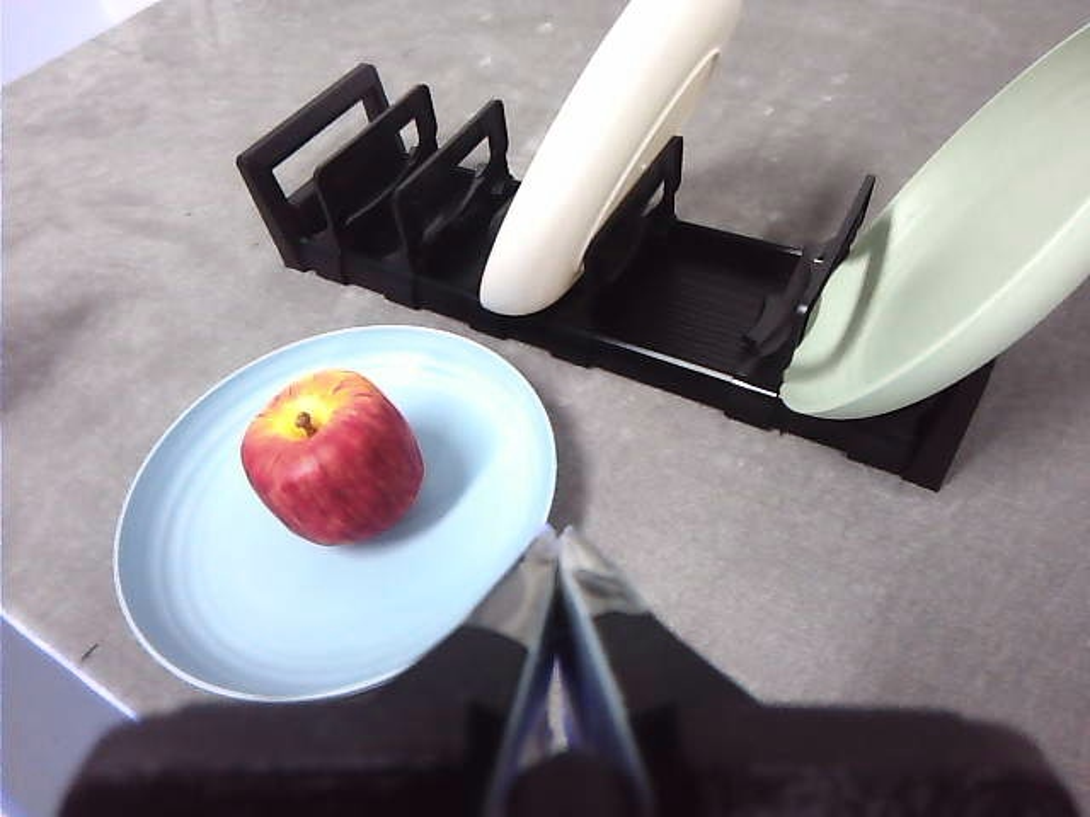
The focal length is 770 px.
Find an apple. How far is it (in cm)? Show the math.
Pixel: (332, 457)
Edges: (277, 396), (392, 525)
Size in pixels = √((392 - 277)² + (525 - 396)²) = 173 px
Physical size ≈ 7.4 cm
Depth = focal length × physical size / size in pixels = 770 × 7.4 / 173 = 32.9 cm
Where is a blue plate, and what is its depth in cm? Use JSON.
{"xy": [222, 571], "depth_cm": 35.1}
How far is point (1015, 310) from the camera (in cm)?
23.3
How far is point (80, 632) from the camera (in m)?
0.345
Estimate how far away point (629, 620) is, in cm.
9.8
